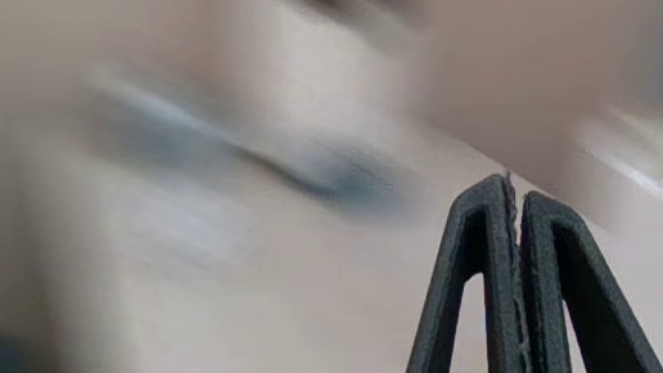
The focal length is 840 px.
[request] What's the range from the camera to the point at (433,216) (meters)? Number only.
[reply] 1.124
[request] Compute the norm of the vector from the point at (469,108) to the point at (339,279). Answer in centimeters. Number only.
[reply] 70.2
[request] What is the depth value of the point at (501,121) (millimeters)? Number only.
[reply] 1563
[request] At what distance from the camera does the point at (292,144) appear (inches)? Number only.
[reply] 46.9
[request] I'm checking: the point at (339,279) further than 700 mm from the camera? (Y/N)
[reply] Y.
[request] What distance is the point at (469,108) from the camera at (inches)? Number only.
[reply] 60.2
